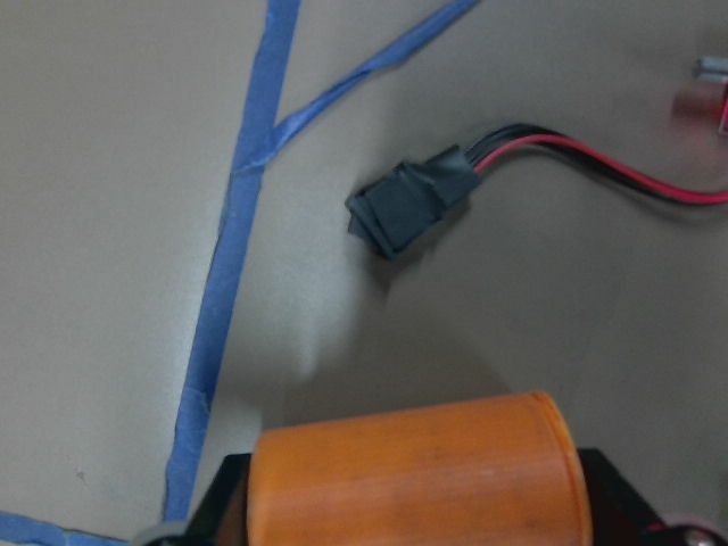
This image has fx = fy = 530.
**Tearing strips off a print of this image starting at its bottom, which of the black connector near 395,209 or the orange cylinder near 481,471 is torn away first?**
the orange cylinder

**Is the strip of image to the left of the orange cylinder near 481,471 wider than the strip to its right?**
yes

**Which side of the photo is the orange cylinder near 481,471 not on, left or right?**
left

